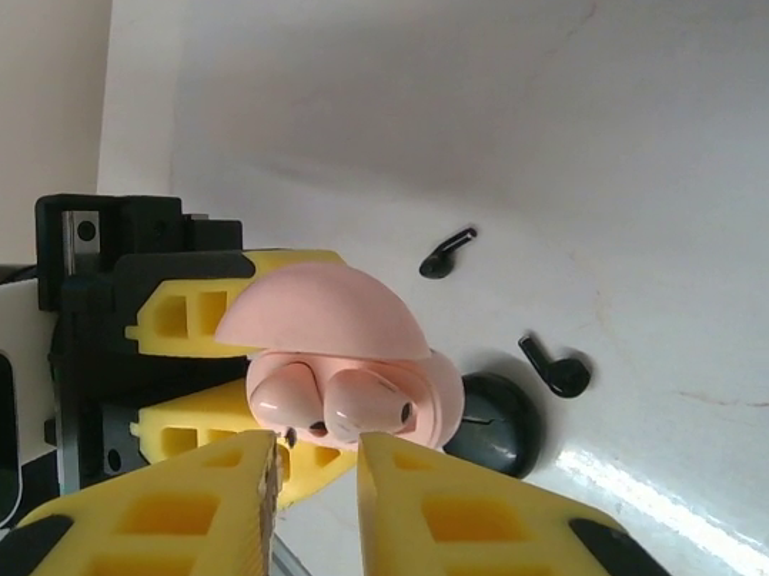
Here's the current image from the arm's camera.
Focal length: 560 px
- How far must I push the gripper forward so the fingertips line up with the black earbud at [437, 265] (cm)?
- Roughly 17.3 cm.
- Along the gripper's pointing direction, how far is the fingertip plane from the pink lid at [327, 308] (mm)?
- Roughly 19 mm.
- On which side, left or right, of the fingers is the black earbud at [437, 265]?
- Right.
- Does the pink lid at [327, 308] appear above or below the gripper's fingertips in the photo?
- Above.
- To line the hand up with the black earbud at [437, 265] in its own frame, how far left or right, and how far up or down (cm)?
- Right: 5.9 cm and down: 5.4 cm.
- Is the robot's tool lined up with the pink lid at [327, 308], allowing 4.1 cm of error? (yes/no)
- Yes.
